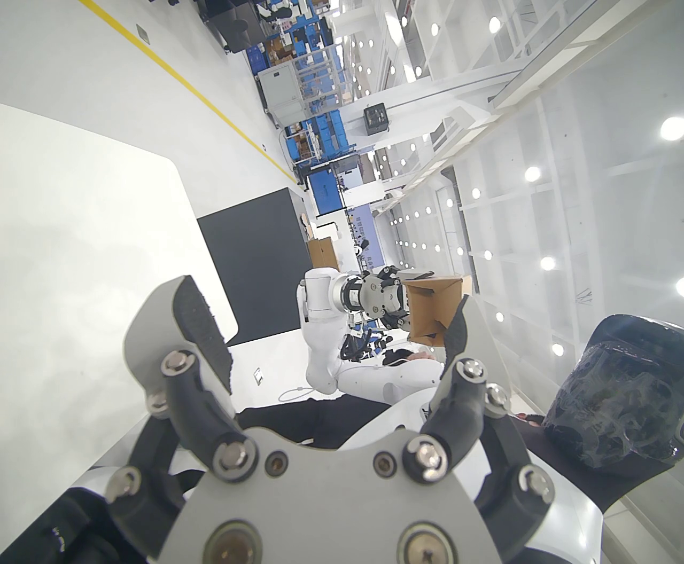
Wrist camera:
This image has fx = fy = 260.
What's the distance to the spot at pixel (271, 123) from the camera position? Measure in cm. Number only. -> 551
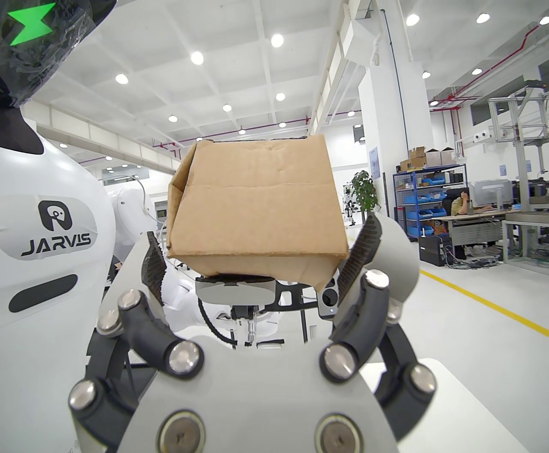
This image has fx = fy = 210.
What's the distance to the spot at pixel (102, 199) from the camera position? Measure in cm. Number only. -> 29
